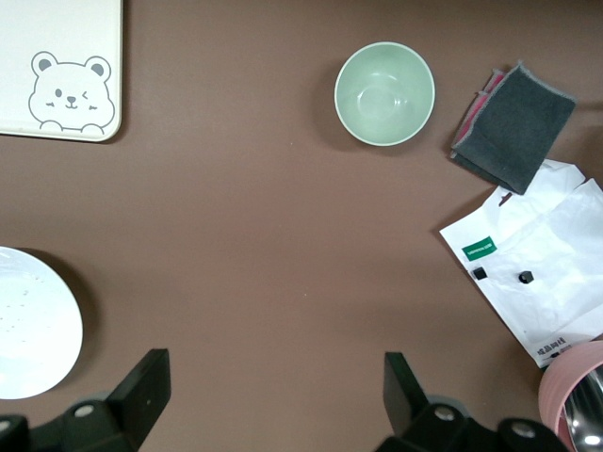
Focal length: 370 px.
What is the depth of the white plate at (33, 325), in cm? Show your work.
Physical size ≈ 19.3 cm
Edge pixels: (41, 261), (41, 393)
Size in pixels = 393 − 261 = 132 px
Depth = focal length × physical size / size in pixels = 370 × 19.3 / 132 = 54.1 cm
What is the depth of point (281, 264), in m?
0.52
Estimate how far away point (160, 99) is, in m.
0.49
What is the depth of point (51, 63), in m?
0.48
